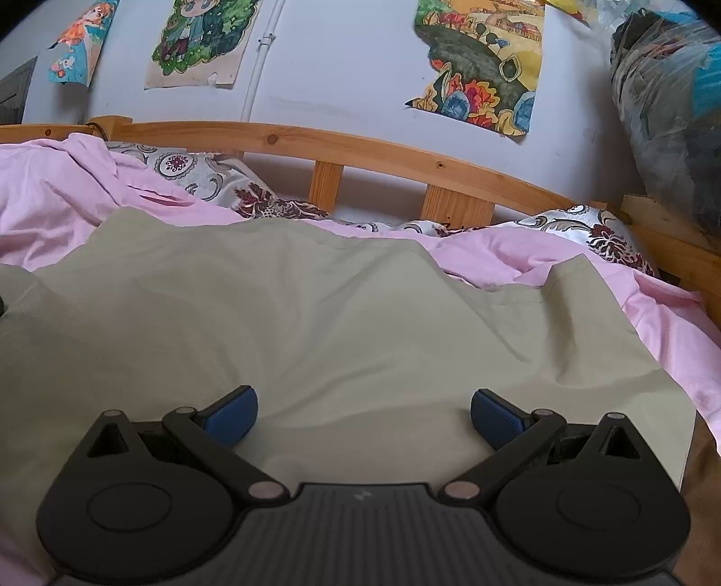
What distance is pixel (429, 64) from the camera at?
Maybe 502 mm.
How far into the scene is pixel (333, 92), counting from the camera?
538 mm, roughly.
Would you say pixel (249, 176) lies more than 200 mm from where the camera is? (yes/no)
yes
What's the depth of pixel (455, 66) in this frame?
It's about 497 mm away.
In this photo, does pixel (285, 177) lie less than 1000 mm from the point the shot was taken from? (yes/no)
yes
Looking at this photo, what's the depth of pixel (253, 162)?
541 mm.
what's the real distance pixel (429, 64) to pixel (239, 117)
Looks like 390 mm.
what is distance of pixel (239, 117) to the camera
Its depth is about 561 mm.
